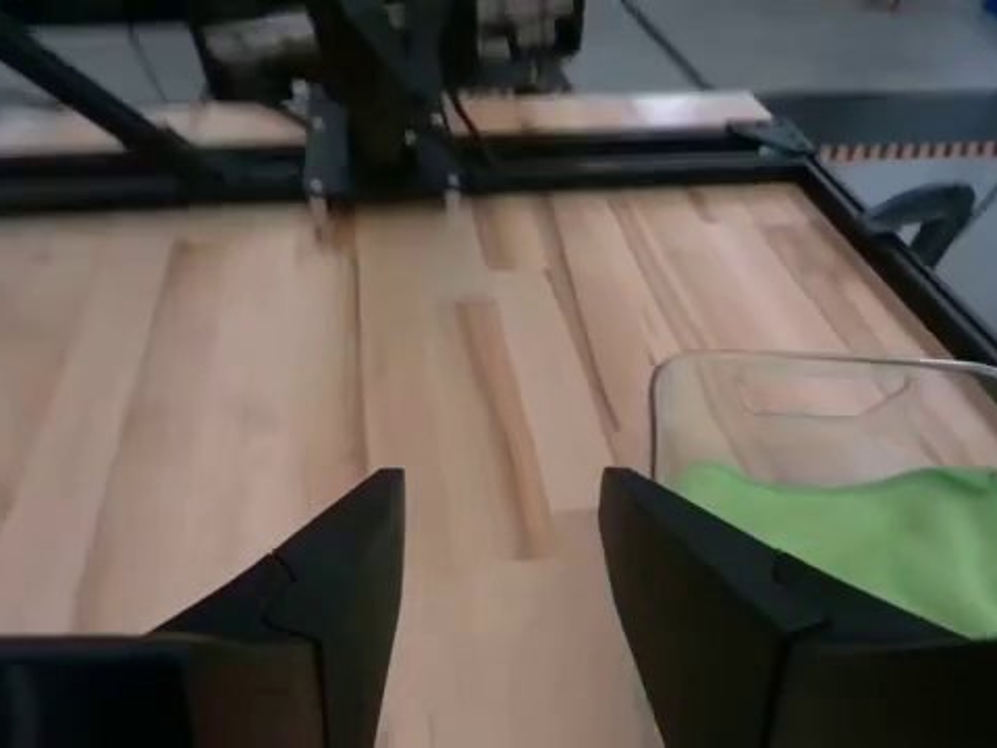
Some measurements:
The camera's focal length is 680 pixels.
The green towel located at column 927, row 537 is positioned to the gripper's right.
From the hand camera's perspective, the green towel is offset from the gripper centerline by 10.0cm down.
